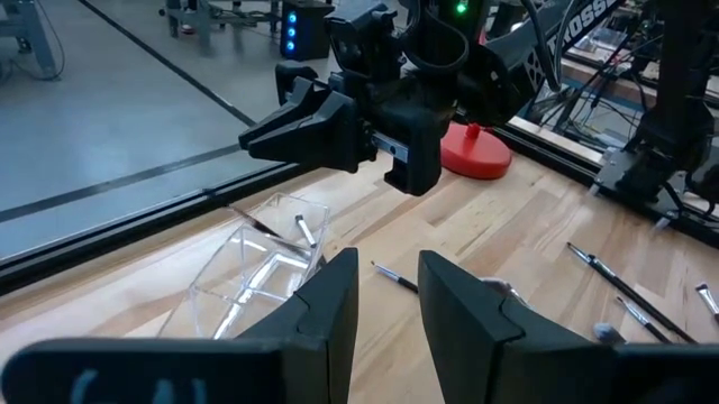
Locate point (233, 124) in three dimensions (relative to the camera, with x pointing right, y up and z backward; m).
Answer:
(-0.832, 0.526, -2.344)

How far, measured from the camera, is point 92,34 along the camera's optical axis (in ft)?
10.316

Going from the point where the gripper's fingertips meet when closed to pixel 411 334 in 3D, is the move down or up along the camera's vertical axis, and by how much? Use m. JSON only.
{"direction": "down", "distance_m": 0.101}

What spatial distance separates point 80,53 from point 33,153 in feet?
4.846

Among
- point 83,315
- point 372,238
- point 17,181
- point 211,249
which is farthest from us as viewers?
point 17,181

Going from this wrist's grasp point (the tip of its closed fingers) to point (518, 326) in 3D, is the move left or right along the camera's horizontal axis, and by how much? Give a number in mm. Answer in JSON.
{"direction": "right", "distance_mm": 17}

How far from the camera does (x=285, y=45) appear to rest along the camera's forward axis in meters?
3.413

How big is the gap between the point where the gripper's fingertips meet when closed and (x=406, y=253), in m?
0.316

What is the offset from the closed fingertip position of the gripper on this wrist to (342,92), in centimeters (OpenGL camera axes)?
(-2.6, 10.9, -17.9)

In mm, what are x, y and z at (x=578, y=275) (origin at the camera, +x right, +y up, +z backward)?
(264, -86, -441)

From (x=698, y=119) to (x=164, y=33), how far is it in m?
4.147

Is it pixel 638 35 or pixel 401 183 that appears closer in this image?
pixel 401 183

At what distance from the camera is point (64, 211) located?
1.513 m

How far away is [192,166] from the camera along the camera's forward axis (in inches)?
75.02

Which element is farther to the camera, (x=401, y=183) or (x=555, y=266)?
(x=555, y=266)

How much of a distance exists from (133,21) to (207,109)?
6.885ft

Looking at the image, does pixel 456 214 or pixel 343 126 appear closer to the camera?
pixel 343 126

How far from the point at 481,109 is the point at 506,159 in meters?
0.282

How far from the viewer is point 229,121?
2.363m

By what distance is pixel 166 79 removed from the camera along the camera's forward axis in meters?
2.704

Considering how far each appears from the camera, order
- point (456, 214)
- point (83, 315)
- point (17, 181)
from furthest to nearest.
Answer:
point (17, 181) → point (456, 214) → point (83, 315)

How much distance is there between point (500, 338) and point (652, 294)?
0.507 meters

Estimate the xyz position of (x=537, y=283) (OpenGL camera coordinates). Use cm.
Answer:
(20.3, -9.0, -41.8)

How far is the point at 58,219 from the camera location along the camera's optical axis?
4.840ft

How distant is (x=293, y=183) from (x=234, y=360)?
46.5 centimetres

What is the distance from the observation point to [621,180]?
604 mm

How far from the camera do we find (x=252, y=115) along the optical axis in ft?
8.151
